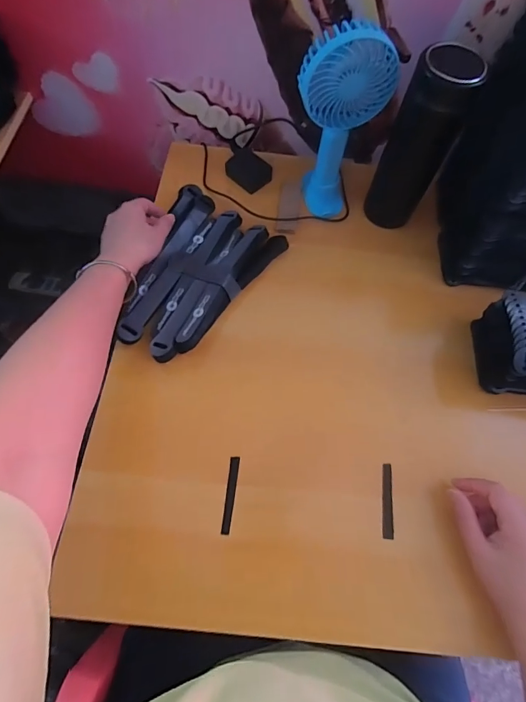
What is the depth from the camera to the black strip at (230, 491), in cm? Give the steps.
Opposite edges: (235, 456), (224, 536)
True span across the view ≈ 8.1 cm
Apparent span = √((235 - 224)² + (536 - 456)²) = 81 px
Focal length ≈ 390 px
Distance from the camera = focal length · true span / apparent span = 390 · 8.1 / 81 = 39.0 cm
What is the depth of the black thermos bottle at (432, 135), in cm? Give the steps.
Opposite edges: (464, 46), (377, 226)
True span across the view ≈ 24.6 cm
Apparent span = √((464 - 377)² + (226 - 46)²) = 200 px
Distance from the camera = focal length · true span / apparent span = 390 · 24.6 / 200 = 48.0 cm
